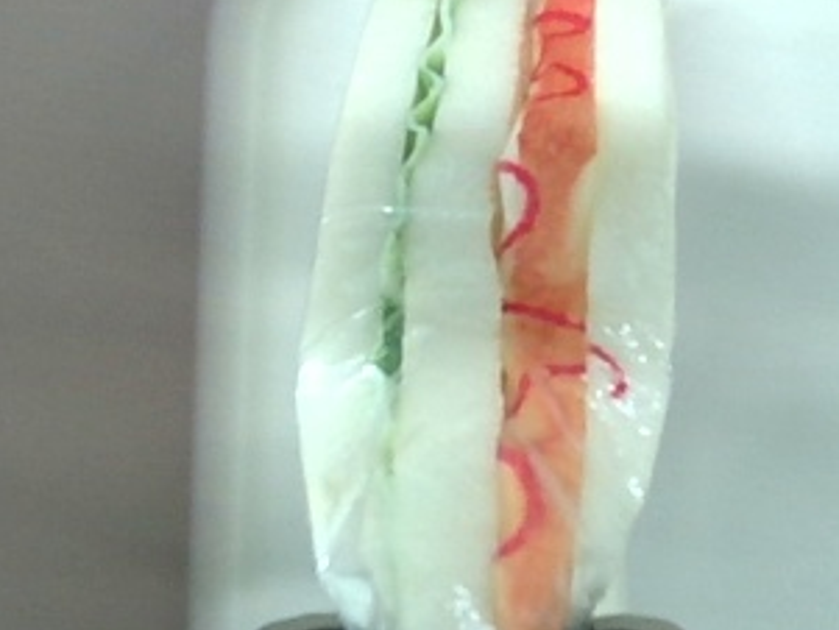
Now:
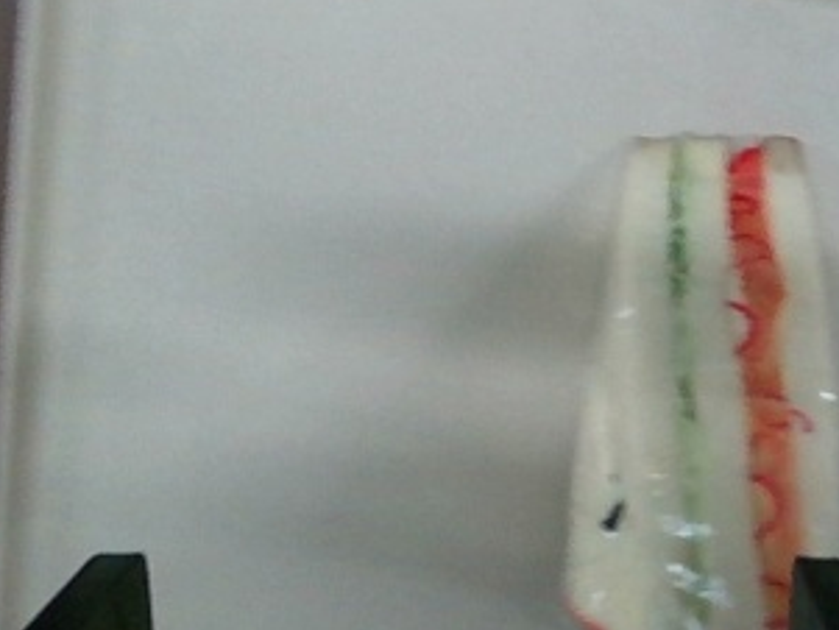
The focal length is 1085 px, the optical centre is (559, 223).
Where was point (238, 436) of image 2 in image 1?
hidden
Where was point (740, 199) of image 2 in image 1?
moved
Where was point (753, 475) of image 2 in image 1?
moved
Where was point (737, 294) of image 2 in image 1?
moved
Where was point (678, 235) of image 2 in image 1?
moved
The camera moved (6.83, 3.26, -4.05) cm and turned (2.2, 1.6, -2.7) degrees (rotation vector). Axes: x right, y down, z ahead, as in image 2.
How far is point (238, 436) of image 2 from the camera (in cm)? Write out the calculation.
In image 1: hidden, so can't triangulate
Depth ≈ 31.5 cm
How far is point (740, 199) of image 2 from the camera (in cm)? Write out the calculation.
In image 1: it moved, so can't triangulate
Depth ≈ 29.1 cm
